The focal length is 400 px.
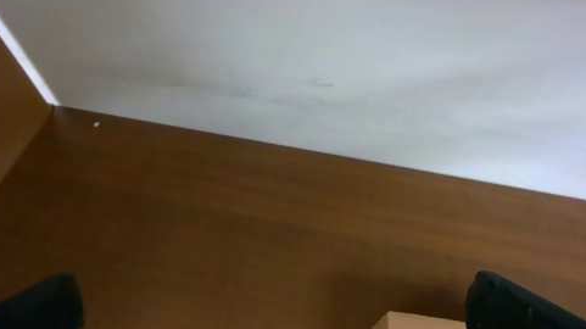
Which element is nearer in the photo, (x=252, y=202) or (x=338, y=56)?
(x=338, y=56)

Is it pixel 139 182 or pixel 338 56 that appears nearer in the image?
pixel 338 56

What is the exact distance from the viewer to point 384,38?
19.91 inches

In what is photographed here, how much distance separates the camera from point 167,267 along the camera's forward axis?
1.997ft

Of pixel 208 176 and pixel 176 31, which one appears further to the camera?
pixel 208 176

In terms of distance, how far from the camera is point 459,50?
1.636 feet

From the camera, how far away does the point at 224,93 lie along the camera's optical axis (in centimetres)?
65.5

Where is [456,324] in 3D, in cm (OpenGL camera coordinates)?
(19.3, -18.9, -47.9)

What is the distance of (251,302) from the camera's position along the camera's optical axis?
585 mm

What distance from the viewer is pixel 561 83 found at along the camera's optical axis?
510mm

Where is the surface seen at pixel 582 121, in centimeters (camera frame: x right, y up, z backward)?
(40.1, 6.0, -55.5)

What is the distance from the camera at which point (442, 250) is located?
63.9cm

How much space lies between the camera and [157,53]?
1.989 feet

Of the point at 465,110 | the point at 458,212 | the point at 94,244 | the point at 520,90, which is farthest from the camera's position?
the point at 458,212

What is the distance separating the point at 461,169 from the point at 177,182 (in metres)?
0.498

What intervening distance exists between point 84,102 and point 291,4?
0.495 metres

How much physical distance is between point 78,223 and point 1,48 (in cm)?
33.0

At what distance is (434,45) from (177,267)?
1.591ft

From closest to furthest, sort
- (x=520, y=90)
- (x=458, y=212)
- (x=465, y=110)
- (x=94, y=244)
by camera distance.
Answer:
(x=520, y=90), (x=465, y=110), (x=94, y=244), (x=458, y=212)

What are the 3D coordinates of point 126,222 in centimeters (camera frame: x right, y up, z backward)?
(-27.7, -9.6, -64.8)

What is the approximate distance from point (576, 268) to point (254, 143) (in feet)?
1.851

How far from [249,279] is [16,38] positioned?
561mm

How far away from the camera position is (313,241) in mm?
640
